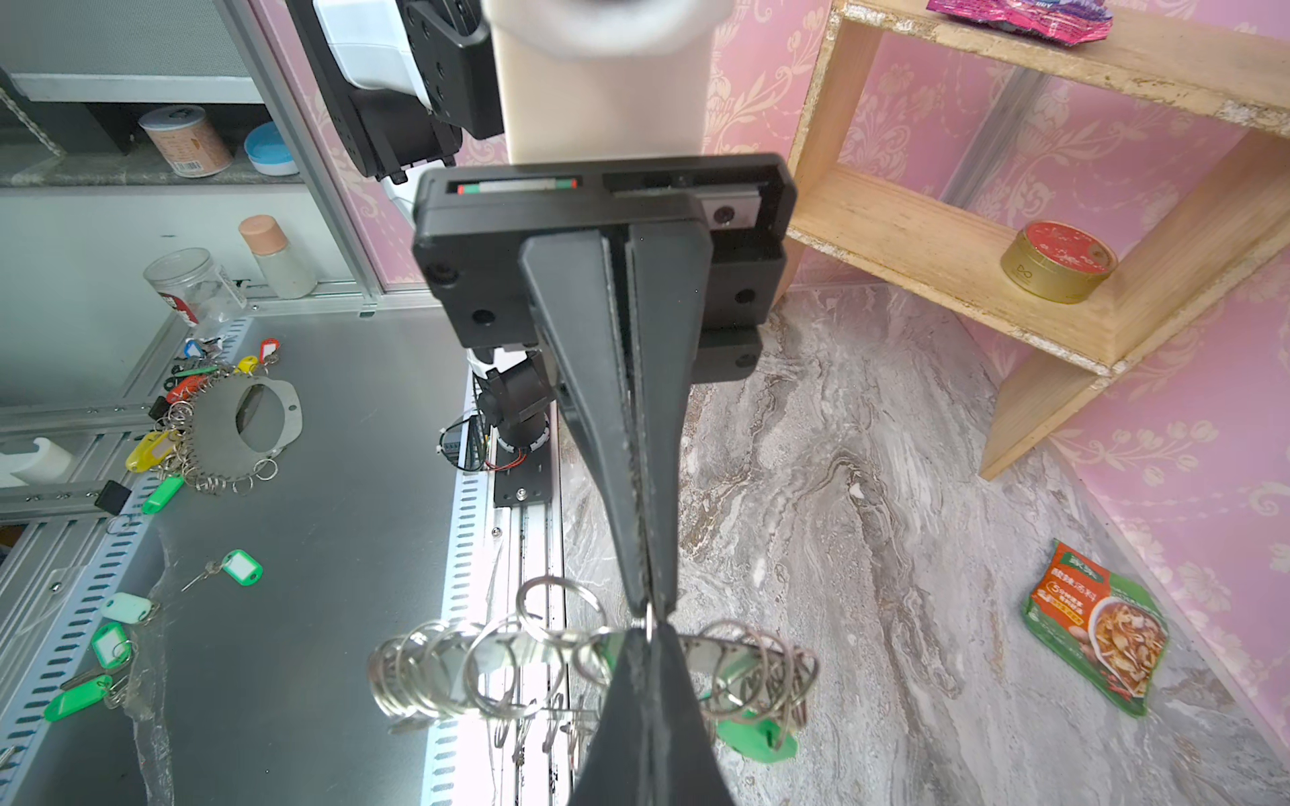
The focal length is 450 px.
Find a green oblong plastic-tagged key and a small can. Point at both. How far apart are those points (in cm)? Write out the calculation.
Green oblong plastic-tagged key: pixel (163, 494), depth ≈ 53.2 cm
Small can: pixel (1059, 261), depth ≈ 50.3 cm
Gap across the image ≈ 105.8 cm
Depth gap = 53.2 - 50.3 = 2.9 cm
Total distance = sqrt(gap across the image^2 + depth gap^2) = sqrt(105.8^2 + 2.9^2) = 105.8 cm
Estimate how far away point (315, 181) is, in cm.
61.6
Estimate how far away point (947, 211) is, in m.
0.621
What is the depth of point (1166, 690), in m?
0.486
